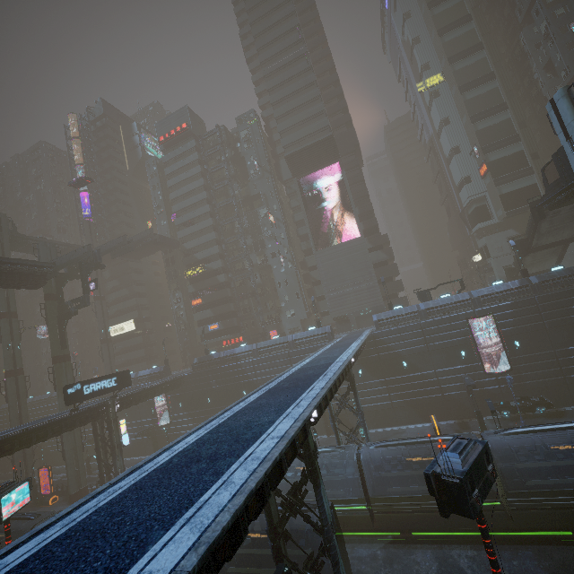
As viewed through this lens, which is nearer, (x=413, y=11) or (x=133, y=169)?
(x=413, y=11)

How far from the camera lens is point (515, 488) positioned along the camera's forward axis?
61.5ft

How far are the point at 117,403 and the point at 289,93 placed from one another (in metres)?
56.9

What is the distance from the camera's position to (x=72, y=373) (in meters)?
41.2

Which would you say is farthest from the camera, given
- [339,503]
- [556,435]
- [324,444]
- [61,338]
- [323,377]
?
[61,338]

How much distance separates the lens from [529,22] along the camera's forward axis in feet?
178

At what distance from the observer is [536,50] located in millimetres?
51031

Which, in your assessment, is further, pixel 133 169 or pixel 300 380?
pixel 133 169

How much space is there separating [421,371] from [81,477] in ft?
154

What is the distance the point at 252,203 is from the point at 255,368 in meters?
34.8

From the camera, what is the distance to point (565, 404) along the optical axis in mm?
30547

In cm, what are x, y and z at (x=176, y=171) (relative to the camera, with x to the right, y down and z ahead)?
(-2425, -2524, 6284)

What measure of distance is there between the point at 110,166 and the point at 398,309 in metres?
76.3

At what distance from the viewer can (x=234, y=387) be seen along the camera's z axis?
144 feet

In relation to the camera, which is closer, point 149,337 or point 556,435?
point 556,435

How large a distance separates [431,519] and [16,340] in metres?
58.7

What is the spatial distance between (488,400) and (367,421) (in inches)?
688

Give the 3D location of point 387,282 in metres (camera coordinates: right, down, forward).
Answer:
(17.77, -0.88, 51.00)

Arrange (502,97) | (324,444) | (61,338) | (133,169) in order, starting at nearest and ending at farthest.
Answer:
(324,444)
(61,338)
(502,97)
(133,169)

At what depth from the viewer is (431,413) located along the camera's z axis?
3481 cm

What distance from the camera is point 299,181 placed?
6228cm

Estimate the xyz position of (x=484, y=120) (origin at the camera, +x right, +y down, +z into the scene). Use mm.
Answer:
(33915, -28531, 49219)

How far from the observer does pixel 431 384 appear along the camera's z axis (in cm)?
3478
